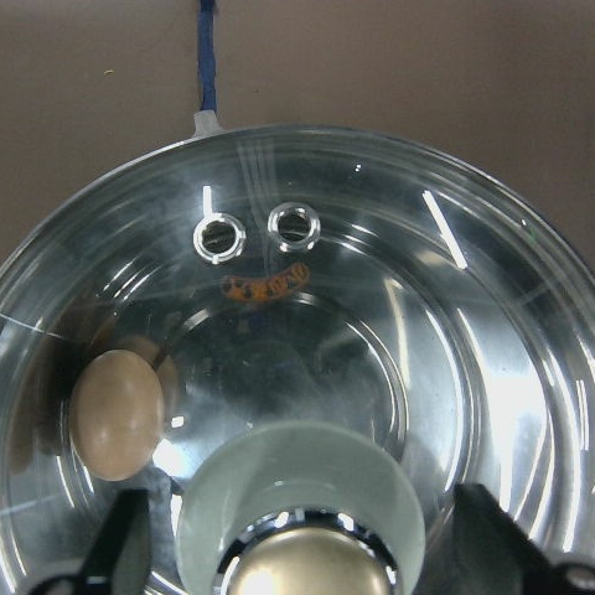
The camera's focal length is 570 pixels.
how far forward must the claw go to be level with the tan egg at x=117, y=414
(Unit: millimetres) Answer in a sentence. That'd be 91 millimeters.
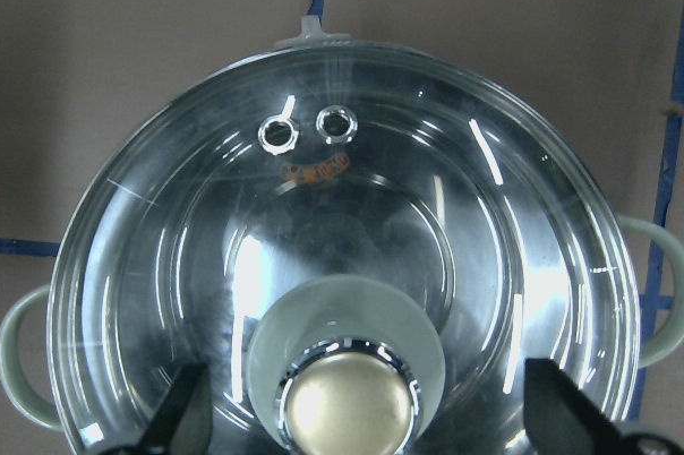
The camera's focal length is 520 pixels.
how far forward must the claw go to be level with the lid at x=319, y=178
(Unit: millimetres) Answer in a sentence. That'd be 109 millimeters.
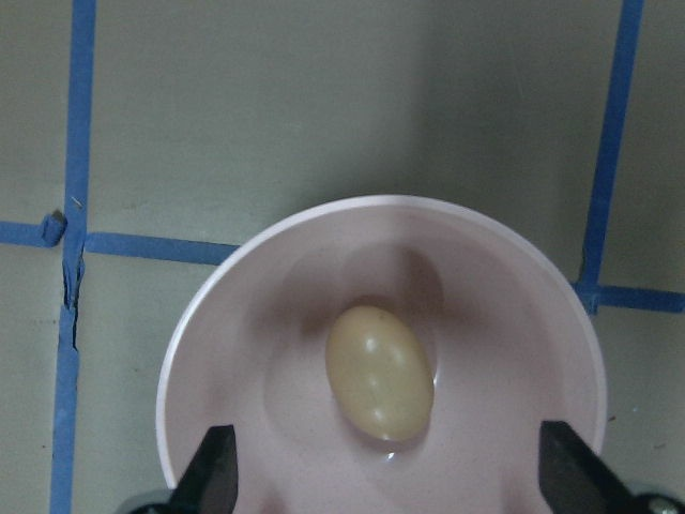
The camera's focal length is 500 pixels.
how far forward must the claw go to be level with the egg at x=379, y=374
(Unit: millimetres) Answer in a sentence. That'd be 35 millimeters.
